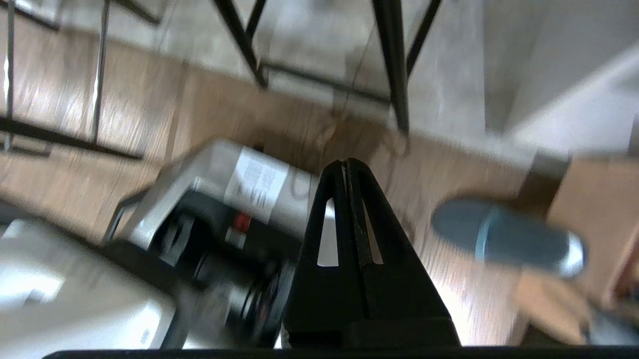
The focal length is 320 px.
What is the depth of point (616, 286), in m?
0.466
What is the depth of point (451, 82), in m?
0.772
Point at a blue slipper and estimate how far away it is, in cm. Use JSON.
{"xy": [506, 239], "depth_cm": 58.2}
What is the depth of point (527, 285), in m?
0.559
